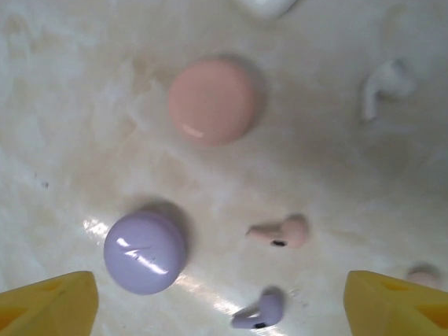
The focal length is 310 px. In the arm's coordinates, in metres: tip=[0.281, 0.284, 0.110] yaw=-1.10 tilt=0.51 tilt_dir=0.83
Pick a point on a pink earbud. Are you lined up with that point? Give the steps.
Pink earbud: pixel (282, 231)
Spot straight below the gripper: (249, 231)
Error right in the picture ≈ 0.019 m
Error up in the picture ≈ 0.002 m
Picture right, in the arm's axes = (cos(yaw), sin(yaw)) = (cos(-1.10), sin(-1.10)) = (0.454, -0.891)
Picture up, in the arm's axes = (-sin(yaw), cos(yaw)) = (0.891, 0.454)
Move = error right × picture right + error up × picture up = 0.019 × (0.454, -0.891) + 0.002 × (0.891, 0.454) = (0.010, -0.016) m
Target = tip + move = (0.281, 0.284) + (0.010, -0.016) = (0.291, 0.268) m
Distance to move = √(0.010² + (-0.016)²) = 0.019 m
Lined up (within 0.02 m)? 0.019 < 0.02, so yes
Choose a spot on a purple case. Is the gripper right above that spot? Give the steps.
Purple case: pixel (145, 251)
Spot straight below the gripper: (249, 231)
Error right in the picture ≈ -0.059 m
Error up in the picture ≈ -0.009 m
Picture right, in the arm's axes = (cos(yaw), sin(yaw)) = (cos(-1.10), sin(-1.10)) = (0.454, -0.891)
Picture up, in the arm's axes = (-sin(yaw), cos(yaw)) = (0.891, 0.454)
Move = error right × picture right + error up × picture up = -0.059 × (0.454, -0.891) + (-0.009) × (0.891, 0.454) = (-0.035, 0.048) m
Target = tip + move = (0.281, 0.284) + (-0.035, 0.048) = (0.246, 0.332) m
Distance to move = √((-0.035)² + 0.048²) = 0.059 m
Lined up (within 0.02 m)? 0.059 ≥ 0.02, so no
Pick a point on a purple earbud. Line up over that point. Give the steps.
Purple earbud: pixel (260, 312)
Spot straight below the gripper: (249, 231)
Error right in the picture ≈ 0.006 m
Error up in the picture ≈ -0.046 m
Picture right, in the arm's axes = (cos(yaw), sin(yaw)) = (cos(-1.10), sin(-1.10)) = (0.454, -0.891)
Picture up, in the arm's axes = (-sin(yaw), cos(yaw)) = (0.891, 0.454)
Move = error right × picture right + error up × picture up = 0.006 × (0.454, -0.891) + (-0.046) × (0.891, 0.454) = (-0.038, -0.026) m
Target = tip + move = (0.281, 0.284) + (-0.038, -0.026) = (0.243, 0.258) m
Distance to move = √((-0.038)² + (-0.026)²) = 0.046 m
Already lined up (within 0.02 m)? 0.046 ≥ 0.02, so no
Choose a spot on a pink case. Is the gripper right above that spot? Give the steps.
Pink case: pixel (210, 100)
Spot straight below the gripper: (249, 231)
Error right in the picture ≈ -0.019 m
Error up in the picture ≈ 0.075 m
Picture right, in the arm's axes = (cos(yaw), sin(yaw)) = (cos(-1.10), sin(-1.10)) = (0.454, -0.891)
Picture up, in the arm's axes = (-sin(yaw), cos(yaw)) = (0.891, 0.454)
Move = error right × picture right + error up × picture up = -0.019 × (0.454, -0.891) + 0.075 × (0.891, 0.454) = (0.058, 0.051) m
Target = tip + move = (0.281, 0.284) + (0.058, 0.051) = (0.339, 0.335) m
Distance to move = √(0.058² + 0.051²) = 0.077 m
Lined up (within 0.02 m)? 0.077 ≥ 0.02, so no
